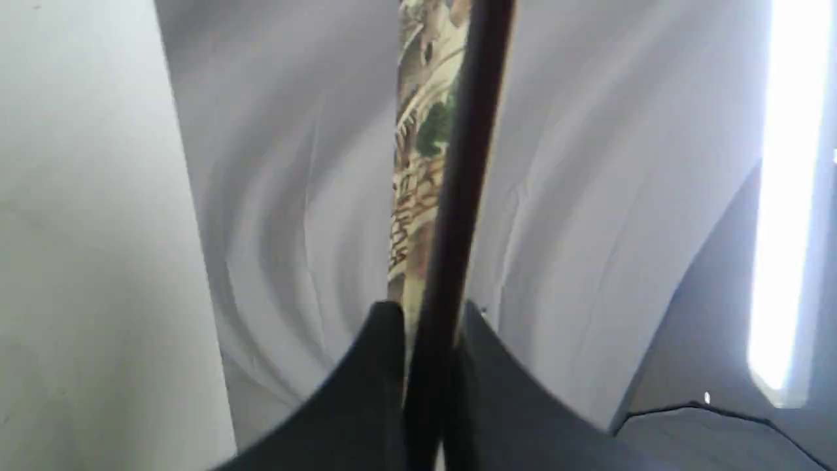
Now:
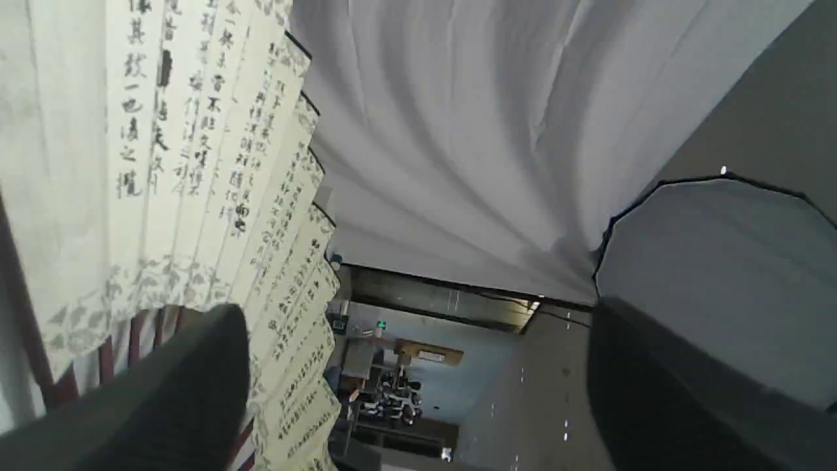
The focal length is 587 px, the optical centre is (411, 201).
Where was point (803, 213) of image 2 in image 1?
[775, 440]
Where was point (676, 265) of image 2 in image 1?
out of view
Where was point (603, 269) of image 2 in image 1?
out of view
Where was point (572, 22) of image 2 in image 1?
[498, 273]
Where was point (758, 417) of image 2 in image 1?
on the gripper
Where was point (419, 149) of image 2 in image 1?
hidden
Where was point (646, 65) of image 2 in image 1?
[572, 307]
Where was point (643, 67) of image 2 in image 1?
[570, 308]
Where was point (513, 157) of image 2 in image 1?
hidden
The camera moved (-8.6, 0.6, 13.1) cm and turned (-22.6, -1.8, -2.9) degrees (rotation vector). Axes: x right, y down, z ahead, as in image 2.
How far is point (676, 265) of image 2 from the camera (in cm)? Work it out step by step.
In image 1: out of view, so can't triangulate
Depth ≈ 257.2 cm
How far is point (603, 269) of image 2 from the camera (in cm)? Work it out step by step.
In image 1: out of view, so can't triangulate
Depth ≈ 254.8 cm
